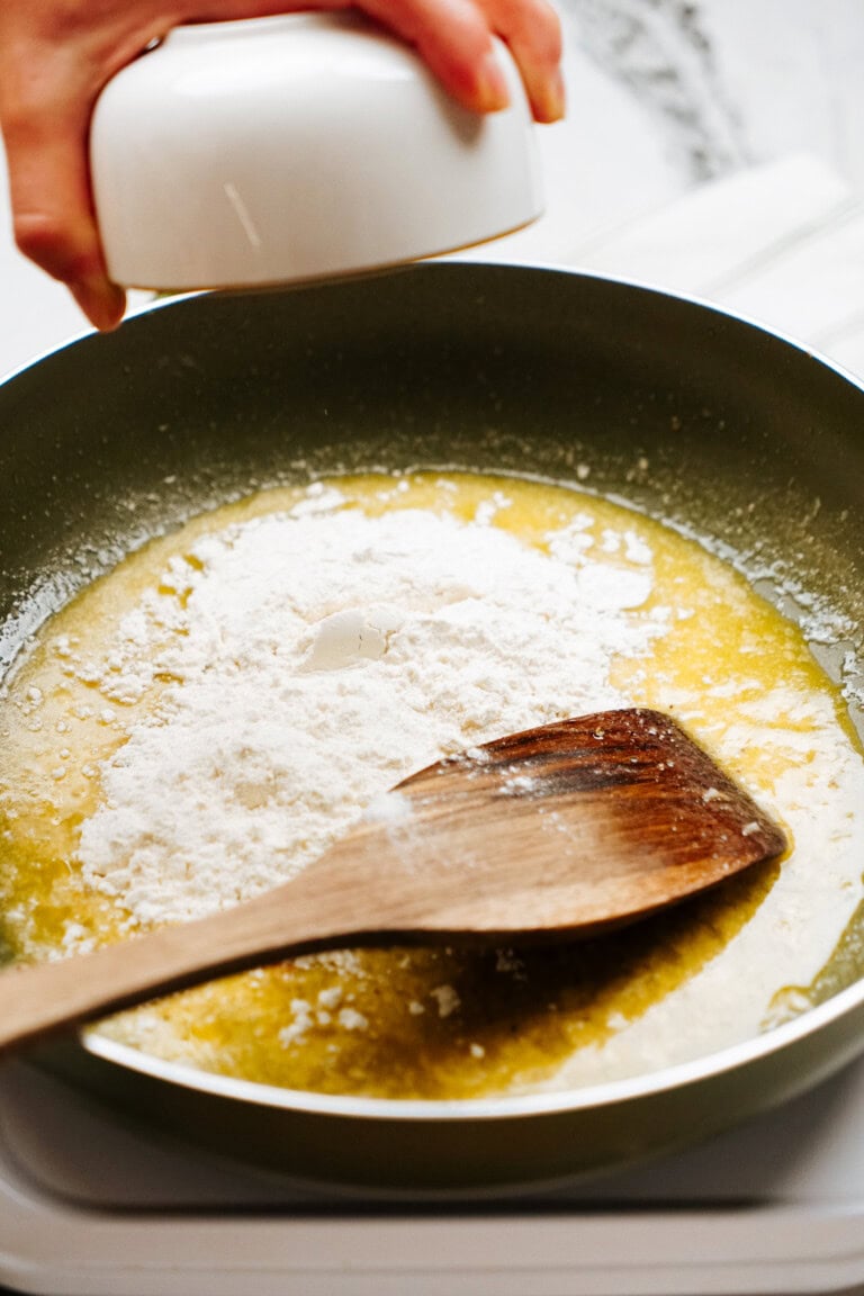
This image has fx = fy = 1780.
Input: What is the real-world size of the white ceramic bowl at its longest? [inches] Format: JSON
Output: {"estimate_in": 4.0}
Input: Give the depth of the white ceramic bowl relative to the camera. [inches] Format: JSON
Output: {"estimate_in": 16.0}
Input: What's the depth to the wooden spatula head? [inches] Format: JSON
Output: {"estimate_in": 17.7}
